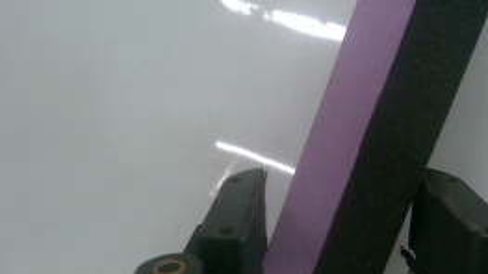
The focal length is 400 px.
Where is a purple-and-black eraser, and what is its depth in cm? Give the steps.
Position in the image: (385, 132)
Edge pixels: (320, 108), (431, 150)
Size in pixels = sqrt((431 - 320)^2 + (150 - 108)^2) = 119 px
Actual size: about 2.6 cm
Distance from the camera = focal length * actual size / size in pixels = 400 * 2.6 / 119 = 8.7 cm
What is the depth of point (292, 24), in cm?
14.4
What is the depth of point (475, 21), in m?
0.080
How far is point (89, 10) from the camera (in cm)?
16.9
